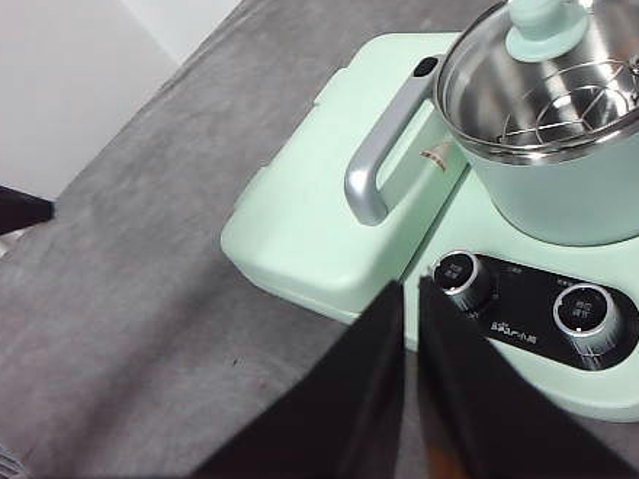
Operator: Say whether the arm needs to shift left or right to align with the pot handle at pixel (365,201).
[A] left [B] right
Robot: A
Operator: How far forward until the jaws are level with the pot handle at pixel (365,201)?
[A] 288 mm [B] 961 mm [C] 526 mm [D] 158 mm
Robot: A
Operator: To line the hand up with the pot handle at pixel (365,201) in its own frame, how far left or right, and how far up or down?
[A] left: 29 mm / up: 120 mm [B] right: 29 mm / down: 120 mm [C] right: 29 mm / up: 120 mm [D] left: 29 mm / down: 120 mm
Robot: D
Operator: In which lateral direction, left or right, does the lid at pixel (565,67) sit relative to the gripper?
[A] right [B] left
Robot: A
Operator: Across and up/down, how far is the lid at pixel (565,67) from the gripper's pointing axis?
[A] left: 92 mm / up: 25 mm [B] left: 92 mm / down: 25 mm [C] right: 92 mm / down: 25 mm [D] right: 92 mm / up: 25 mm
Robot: C
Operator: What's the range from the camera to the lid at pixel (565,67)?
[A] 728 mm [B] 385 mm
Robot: B
